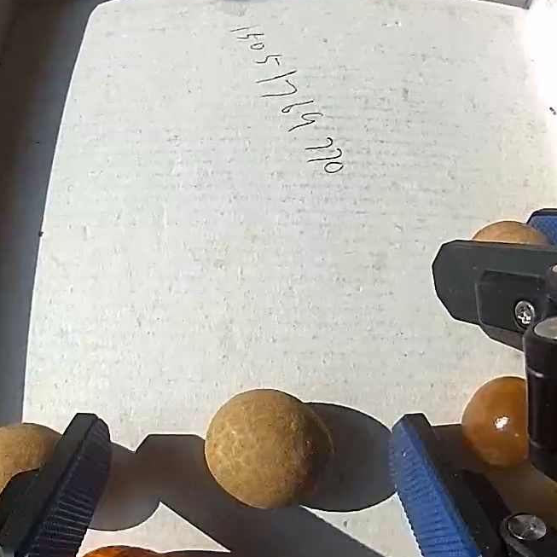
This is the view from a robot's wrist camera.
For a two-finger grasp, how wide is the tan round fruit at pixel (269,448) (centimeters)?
2.7cm
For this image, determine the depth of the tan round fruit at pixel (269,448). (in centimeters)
10.7cm
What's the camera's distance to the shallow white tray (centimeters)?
14.7cm
